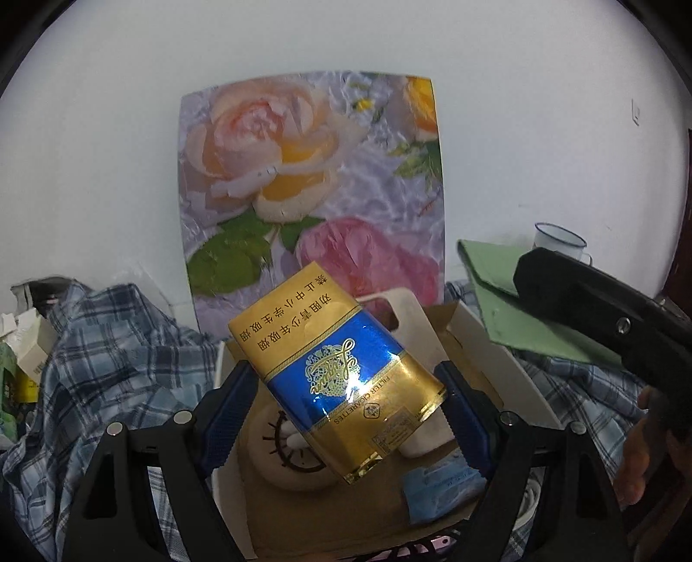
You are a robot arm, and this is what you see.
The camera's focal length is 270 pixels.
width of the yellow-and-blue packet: 2.0 in.
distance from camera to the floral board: 9.9 in.
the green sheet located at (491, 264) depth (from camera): 3.8 in.
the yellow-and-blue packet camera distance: 3.8 in.
